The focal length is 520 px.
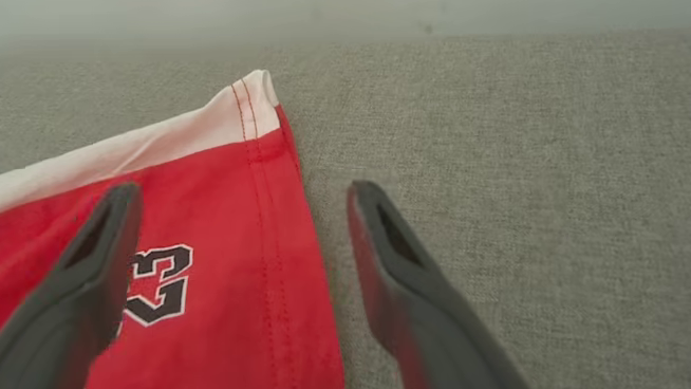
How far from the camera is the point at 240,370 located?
144mm

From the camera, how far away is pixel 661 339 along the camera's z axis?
0.142m

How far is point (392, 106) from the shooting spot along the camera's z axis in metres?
0.207

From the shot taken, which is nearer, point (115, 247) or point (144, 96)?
point (115, 247)

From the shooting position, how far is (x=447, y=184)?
17.7 centimetres

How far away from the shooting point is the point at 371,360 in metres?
0.144

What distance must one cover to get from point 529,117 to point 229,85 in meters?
0.129

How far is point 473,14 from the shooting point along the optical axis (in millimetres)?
356

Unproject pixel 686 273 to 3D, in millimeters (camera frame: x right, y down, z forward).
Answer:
(89, 20, 153)

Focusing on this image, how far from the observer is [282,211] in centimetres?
17.8

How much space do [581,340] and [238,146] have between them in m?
0.128

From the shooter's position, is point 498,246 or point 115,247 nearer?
point 115,247

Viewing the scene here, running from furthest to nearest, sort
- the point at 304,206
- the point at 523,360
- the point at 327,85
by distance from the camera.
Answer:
the point at 327,85 > the point at 304,206 > the point at 523,360

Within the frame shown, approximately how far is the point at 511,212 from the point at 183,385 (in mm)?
108

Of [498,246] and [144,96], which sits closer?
[498,246]

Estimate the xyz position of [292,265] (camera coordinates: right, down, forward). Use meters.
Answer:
(-0.017, 0.022, 0.164)

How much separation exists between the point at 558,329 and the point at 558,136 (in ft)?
0.232

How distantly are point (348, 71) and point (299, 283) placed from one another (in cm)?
10.8

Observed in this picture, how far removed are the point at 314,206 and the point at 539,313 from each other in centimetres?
7.3

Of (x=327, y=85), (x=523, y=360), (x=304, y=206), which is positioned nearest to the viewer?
(x=523, y=360)

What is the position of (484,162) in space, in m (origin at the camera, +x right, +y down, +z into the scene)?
(0.045, -0.011, 0.182)

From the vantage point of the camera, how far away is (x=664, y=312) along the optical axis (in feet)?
0.481

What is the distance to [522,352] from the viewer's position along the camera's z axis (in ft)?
0.468
